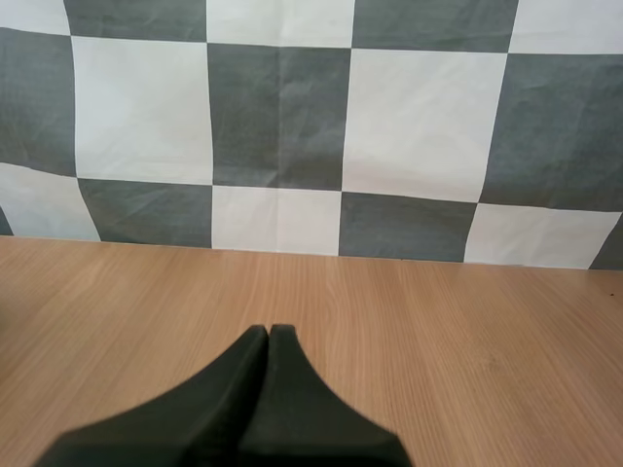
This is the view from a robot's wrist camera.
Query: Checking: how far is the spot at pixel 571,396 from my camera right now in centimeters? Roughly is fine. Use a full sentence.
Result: In camera coordinates, the spot at pixel 571,396 has a depth of 30 centimetres.
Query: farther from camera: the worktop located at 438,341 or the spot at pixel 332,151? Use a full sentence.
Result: When the worktop located at 438,341 and the spot at pixel 332,151 are compared by camera distance, the farther is the spot at pixel 332,151.
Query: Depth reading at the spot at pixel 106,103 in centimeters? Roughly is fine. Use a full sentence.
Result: The scene depth at the spot at pixel 106,103 is 43 centimetres.
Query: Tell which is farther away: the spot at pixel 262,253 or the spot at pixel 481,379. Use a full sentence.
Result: Between the spot at pixel 262,253 and the spot at pixel 481,379, the object deeper in the scene is the spot at pixel 262,253.
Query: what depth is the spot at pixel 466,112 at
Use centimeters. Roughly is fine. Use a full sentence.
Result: The spot at pixel 466,112 sits 40 centimetres from the camera.
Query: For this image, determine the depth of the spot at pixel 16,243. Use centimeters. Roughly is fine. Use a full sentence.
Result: Measured from the camera, the spot at pixel 16,243 is 46 centimetres away.
